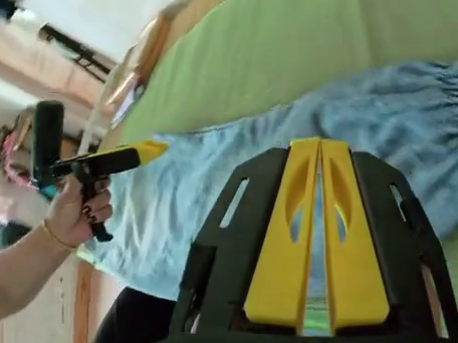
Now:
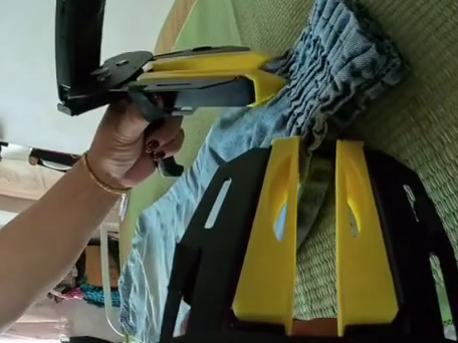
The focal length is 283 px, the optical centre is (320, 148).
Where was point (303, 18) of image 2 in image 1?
[457, 33]
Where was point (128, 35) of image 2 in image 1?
out of view
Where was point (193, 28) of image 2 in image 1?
out of view
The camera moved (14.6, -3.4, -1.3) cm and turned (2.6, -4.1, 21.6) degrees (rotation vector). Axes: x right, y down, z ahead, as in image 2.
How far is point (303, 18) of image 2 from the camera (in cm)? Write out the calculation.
Match in image 1: (457, 33)
Lens distortion: too large to triangulate
Depth ≈ 32.7 cm
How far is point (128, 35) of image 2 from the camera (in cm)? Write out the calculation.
Match in image 1: out of view, so can't triangulate
Depth ≈ 101.9 cm
